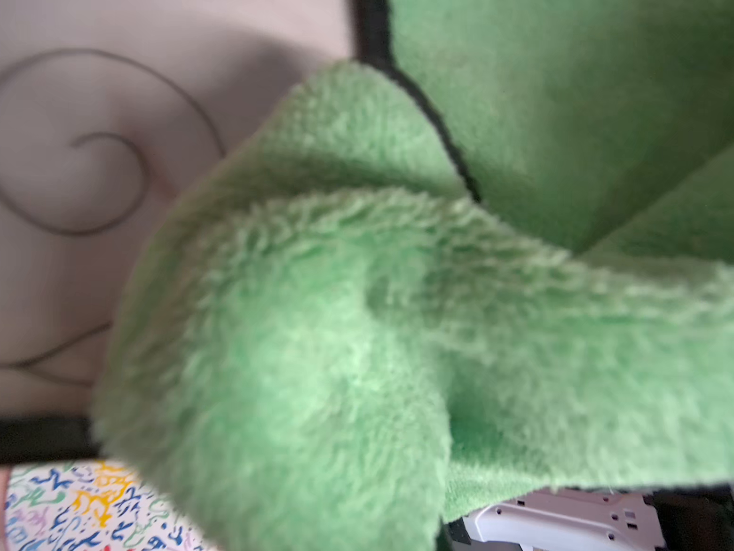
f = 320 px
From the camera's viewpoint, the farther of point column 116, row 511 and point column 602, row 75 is point column 116, row 511.
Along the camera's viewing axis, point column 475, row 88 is 6.0cm out.
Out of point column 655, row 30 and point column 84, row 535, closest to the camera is point column 655, row 30.
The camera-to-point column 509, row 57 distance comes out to 5.9cm.
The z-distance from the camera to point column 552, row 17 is 5.8cm.
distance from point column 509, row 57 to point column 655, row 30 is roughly 2.9cm
